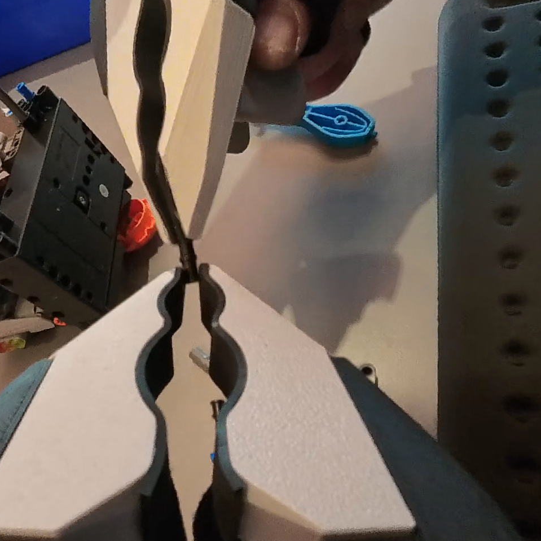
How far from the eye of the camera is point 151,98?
152 mm

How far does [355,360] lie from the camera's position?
222mm

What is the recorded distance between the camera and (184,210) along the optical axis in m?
0.139

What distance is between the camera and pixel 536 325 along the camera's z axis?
0.196 m

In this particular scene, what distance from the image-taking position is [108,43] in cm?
17.1

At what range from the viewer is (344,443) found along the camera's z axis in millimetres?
76

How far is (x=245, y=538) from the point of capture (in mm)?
69

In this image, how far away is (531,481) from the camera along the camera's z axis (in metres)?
0.167
